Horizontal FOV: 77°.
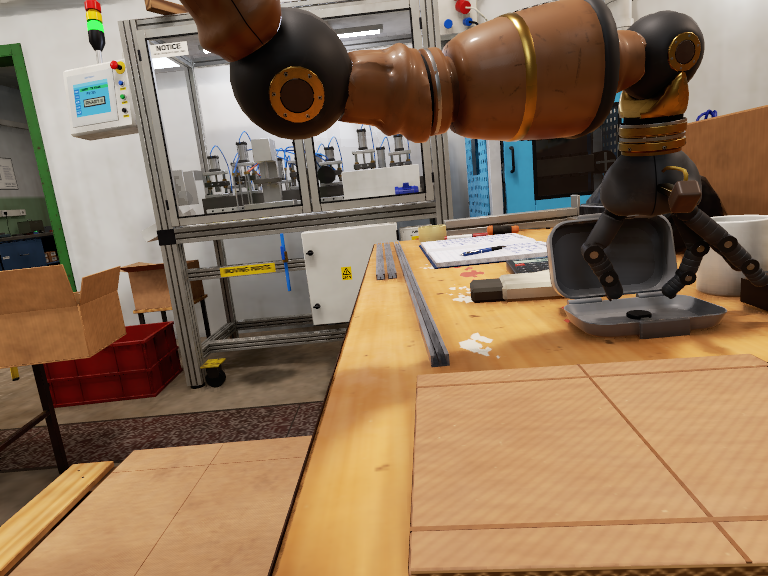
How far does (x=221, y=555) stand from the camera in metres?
1.056

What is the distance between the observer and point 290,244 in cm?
361.3

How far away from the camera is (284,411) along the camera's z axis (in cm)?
226.2

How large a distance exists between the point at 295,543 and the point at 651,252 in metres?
0.564

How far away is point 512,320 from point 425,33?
2106 millimetres

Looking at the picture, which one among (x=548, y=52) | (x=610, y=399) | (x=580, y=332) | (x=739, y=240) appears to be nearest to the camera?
(x=610, y=399)

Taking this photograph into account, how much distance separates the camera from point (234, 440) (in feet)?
6.662

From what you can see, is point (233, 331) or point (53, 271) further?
point (233, 331)

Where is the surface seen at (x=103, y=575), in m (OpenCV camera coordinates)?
(-0.598, 0.613, 1.033)

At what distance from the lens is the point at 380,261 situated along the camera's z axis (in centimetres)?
120.3

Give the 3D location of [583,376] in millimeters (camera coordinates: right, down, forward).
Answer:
(156, 69, 380)

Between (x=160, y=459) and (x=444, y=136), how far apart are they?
184.8 cm

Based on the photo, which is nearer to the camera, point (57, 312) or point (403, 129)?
point (403, 129)

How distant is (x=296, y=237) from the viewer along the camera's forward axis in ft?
11.819

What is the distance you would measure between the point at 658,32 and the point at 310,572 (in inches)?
19.49

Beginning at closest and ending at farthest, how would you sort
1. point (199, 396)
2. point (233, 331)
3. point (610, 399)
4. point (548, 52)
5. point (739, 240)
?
point (610, 399), point (548, 52), point (739, 240), point (199, 396), point (233, 331)

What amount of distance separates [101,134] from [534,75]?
2.697 meters

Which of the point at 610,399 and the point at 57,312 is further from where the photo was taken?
the point at 57,312

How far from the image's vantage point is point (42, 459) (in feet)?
6.685

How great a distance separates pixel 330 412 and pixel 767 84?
4277 millimetres

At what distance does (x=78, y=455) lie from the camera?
80.32 inches

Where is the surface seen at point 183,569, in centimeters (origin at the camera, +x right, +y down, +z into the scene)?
(-42.5, 59.6, 102.6)

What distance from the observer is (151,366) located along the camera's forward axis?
2.601 metres
